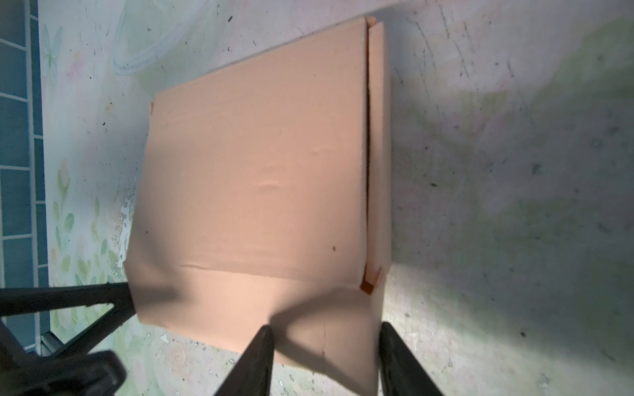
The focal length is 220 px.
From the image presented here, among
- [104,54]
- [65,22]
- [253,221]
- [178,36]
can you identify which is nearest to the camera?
[253,221]

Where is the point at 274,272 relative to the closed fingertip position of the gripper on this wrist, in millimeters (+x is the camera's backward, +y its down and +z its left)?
(-2, -24, 19)

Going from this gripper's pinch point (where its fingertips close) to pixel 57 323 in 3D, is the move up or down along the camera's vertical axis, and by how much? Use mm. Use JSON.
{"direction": "down", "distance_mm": 155}

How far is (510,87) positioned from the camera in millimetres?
104

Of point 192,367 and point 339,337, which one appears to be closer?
point 339,337

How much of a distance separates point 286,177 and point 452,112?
91 millimetres

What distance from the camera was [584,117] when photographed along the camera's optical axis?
0.093 metres

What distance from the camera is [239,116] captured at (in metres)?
0.116

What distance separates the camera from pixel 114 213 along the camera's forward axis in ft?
0.973

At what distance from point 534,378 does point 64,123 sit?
0.624 meters

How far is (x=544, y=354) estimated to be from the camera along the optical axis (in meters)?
0.101

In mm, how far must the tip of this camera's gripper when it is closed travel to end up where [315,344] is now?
8

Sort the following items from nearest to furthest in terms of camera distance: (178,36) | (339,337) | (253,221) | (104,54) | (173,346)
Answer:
(339,337), (253,221), (178,36), (173,346), (104,54)

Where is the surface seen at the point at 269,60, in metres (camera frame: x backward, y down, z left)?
(-0.114, -0.070, 0.027)

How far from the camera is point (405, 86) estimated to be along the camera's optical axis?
12.5 cm

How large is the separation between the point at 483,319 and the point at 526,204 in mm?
56

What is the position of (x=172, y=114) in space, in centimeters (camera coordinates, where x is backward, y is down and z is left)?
(-14.2, -5.5, 9.5)

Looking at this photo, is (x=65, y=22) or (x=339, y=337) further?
(x=65, y=22)

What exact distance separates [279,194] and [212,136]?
2.24 inches

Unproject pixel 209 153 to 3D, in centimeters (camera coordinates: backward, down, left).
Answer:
(-12.2, -2.8, 6.2)

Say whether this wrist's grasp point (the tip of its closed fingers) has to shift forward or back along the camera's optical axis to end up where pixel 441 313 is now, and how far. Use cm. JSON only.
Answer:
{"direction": "forward", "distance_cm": 2.6}

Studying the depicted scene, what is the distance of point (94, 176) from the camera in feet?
1.053

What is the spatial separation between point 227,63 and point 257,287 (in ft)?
0.590

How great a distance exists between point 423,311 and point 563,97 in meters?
0.113

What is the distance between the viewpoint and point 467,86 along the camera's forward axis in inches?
4.39

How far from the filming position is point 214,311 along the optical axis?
0.112 m
